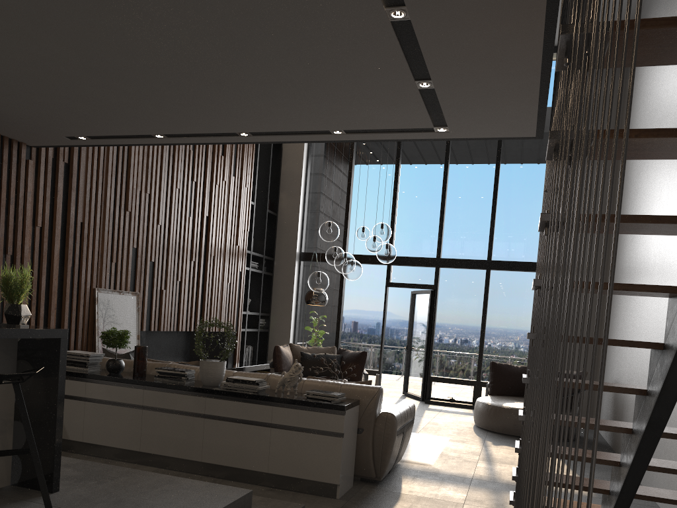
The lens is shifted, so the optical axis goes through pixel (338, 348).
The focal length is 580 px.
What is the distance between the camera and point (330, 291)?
421 inches

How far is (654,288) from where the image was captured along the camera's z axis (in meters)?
2.25

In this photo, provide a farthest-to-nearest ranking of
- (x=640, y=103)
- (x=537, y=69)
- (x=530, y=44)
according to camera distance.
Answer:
(x=640, y=103)
(x=537, y=69)
(x=530, y=44)

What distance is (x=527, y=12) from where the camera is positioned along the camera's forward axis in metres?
2.40

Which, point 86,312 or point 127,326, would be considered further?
point 127,326

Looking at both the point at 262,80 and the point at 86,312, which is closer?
the point at 262,80

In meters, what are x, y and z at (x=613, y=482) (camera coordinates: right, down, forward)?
(1.58, 0.77, 3.32)

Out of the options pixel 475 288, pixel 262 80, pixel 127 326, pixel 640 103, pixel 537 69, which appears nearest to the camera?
pixel 537 69

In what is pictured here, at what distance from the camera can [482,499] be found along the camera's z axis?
15.0ft

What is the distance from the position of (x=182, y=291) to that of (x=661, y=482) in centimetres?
580

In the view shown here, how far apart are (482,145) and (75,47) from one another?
800 centimetres

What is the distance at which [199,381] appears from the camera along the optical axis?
4925mm

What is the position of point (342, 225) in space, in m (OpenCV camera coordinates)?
(0.08, -2.24, 10.61)

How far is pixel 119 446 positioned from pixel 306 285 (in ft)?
21.2

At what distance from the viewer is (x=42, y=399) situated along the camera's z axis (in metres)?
3.20

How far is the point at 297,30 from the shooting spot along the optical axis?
8.83 ft

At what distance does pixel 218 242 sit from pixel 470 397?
4.93 m

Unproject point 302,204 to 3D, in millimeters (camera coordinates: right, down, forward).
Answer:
(-664, -2658, 10670)

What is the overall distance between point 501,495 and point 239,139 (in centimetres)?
351

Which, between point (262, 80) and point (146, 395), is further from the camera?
point (146, 395)

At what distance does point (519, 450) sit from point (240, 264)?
260 inches

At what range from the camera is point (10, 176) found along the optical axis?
4982mm

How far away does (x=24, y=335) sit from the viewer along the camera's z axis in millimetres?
2918
